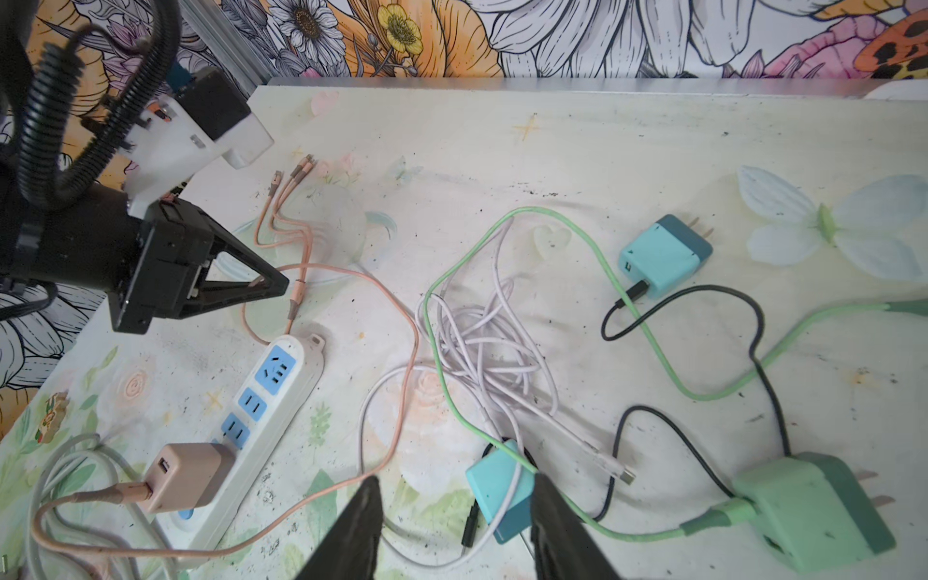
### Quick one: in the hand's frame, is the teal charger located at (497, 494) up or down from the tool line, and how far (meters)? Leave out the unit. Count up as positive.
-0.105

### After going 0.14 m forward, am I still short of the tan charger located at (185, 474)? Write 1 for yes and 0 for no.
0

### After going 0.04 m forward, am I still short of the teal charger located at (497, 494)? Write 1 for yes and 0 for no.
1

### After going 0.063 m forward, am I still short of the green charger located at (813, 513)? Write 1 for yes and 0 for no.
0

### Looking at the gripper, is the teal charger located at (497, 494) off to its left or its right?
right

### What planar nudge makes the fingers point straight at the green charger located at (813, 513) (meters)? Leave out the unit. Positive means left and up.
-0.180, -0.070

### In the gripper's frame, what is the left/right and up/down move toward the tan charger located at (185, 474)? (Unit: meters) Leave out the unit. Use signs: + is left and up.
0.196, -0.122

